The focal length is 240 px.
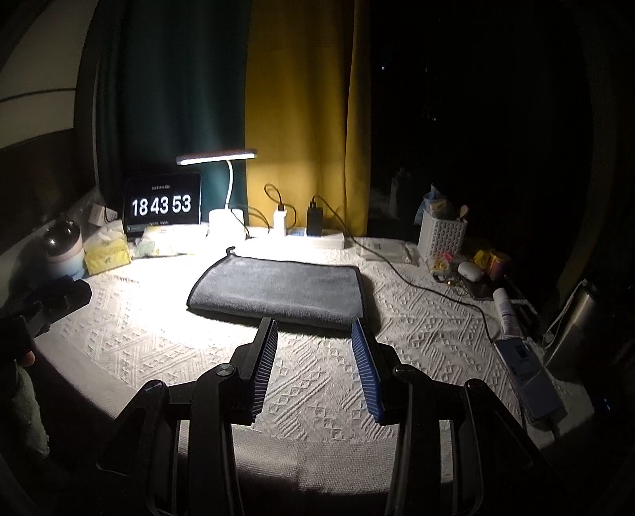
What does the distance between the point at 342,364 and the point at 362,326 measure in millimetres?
225

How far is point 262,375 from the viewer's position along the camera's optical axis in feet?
0.273

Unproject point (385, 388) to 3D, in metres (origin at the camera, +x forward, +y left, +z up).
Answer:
(0.071, -0.024, -0.043)

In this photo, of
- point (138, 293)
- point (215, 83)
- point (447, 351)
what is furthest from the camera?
point (215, 83)

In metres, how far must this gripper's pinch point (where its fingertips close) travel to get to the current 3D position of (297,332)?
0.241

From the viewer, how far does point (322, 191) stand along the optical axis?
620mm

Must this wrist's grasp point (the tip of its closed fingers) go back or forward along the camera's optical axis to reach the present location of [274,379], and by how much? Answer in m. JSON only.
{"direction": "forward", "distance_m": 0.149}

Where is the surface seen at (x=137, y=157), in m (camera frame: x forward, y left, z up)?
(0.578, 0.560, 0.323)

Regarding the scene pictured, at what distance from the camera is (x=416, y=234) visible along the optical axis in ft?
2.175

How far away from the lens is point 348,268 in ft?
1.681

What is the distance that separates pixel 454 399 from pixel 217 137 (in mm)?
687

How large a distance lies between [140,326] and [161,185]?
0.443 metres

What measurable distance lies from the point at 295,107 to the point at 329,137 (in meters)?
0.109

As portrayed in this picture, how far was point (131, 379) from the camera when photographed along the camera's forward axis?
231 millimetres

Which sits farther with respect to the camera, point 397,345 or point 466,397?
point 397,345

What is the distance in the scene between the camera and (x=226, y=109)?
528mm

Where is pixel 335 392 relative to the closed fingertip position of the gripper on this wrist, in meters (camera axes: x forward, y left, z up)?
(0.136, -0.024, -0.125)

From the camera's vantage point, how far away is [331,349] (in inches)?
12.95

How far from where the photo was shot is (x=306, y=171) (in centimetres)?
58.8

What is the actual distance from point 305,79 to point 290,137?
150mm

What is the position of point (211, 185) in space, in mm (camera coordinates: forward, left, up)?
(625, 290, 210)

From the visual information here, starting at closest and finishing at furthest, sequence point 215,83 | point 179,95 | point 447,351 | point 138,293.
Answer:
point 447,351 < point 138,293 < point 215,83 < point 179,95

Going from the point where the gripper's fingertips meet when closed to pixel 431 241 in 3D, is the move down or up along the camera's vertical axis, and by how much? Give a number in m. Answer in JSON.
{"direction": "up", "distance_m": 0.081}

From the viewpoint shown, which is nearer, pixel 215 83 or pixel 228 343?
pixel 228 343

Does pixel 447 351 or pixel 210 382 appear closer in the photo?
pixel 210 382

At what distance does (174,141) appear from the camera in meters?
0.579

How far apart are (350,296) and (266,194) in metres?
0.380
